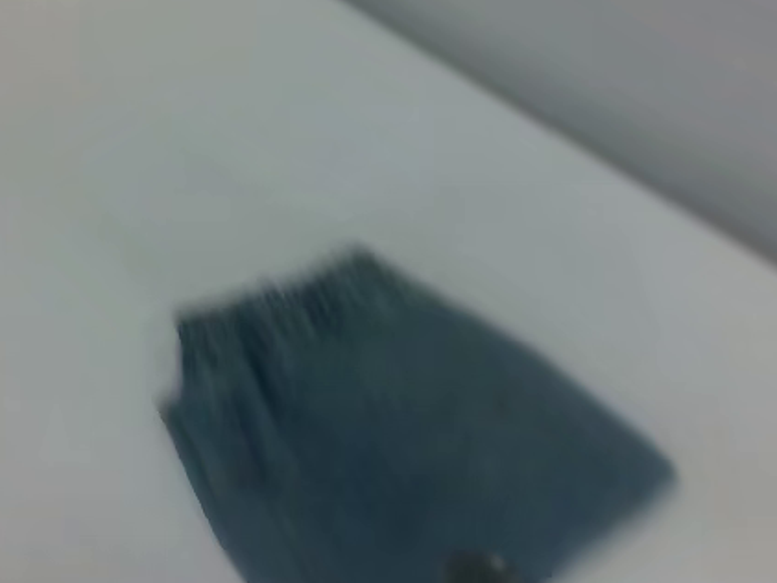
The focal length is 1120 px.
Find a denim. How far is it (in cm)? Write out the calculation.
Pixel: (366, 432)
Edges: (229, 555), (506, 338)
Size in pixels = sqrt((506 - 229)**2 + (555 - 338)**2) = 352 px
Real size ~ 22.7 cm
Distance = focal length * real size / size in pixels = 1120 * 22.7 / 352 = 72.2 cm
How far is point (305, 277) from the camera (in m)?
0.753
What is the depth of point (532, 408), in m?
0.704
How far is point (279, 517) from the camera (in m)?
0.665
